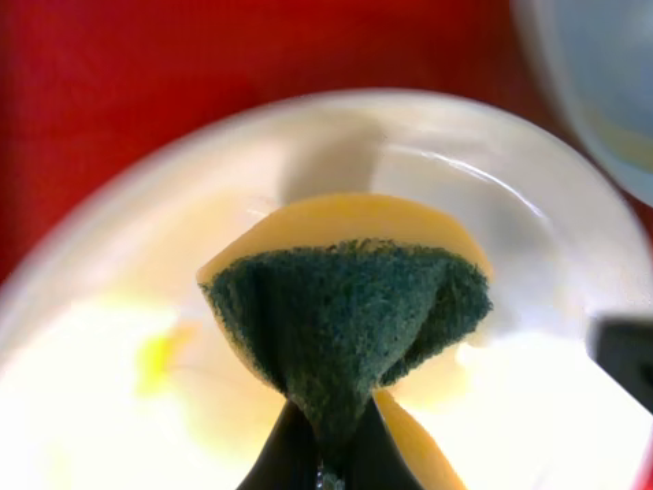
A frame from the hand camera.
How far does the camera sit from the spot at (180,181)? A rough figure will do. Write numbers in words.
one hundred three millimetres
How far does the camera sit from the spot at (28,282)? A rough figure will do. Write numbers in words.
one hundred millimetres
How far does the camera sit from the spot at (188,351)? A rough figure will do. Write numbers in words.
one hundred thirteen millimetres
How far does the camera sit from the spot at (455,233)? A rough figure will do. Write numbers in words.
one hundred twenty-five millimetres
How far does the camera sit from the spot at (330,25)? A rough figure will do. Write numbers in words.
one hundred five millimetres
